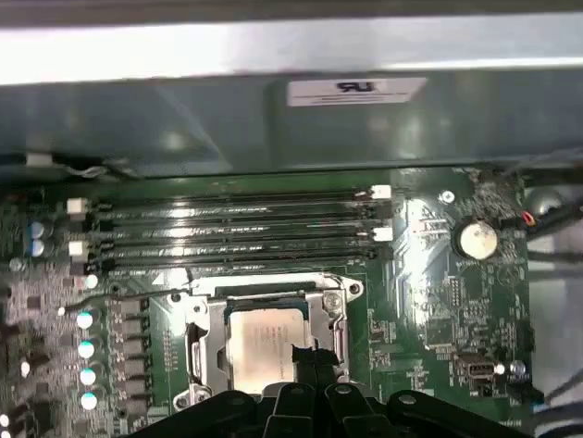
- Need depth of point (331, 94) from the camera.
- Roughly 0.087 m
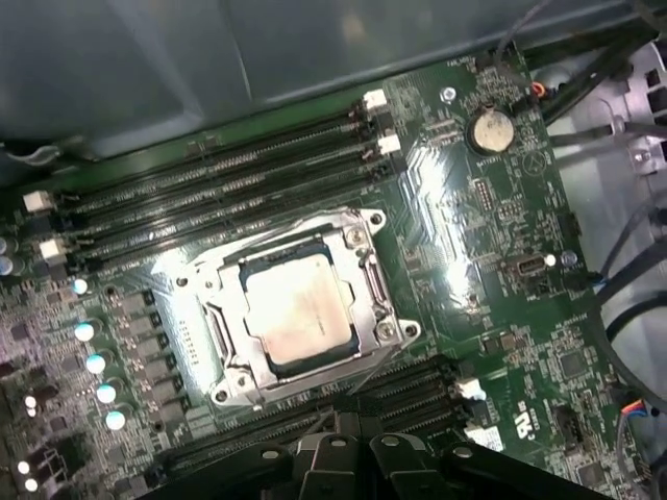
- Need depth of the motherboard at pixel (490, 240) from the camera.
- Roughly 0.204 m
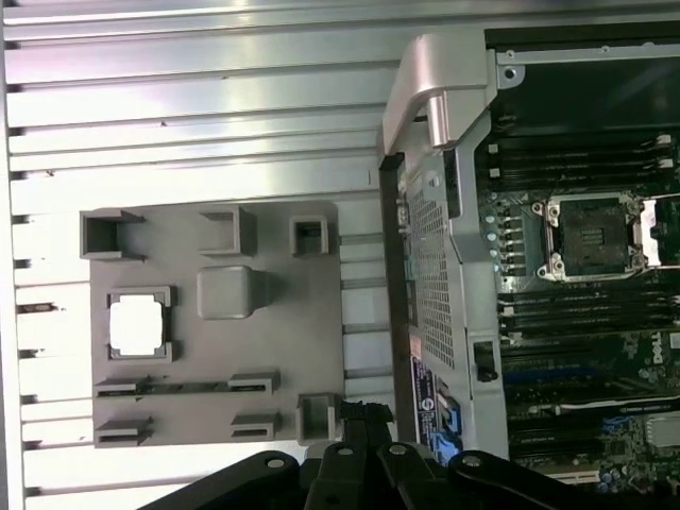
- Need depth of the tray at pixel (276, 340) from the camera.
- Roughly 0.367 m
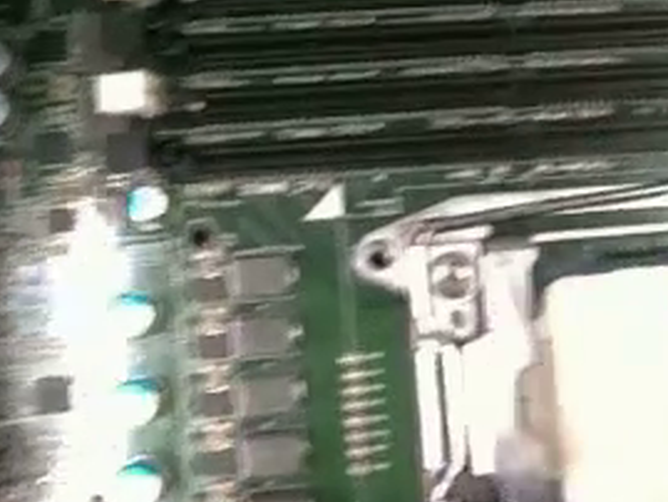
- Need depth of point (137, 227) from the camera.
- Roughly 0.186 m
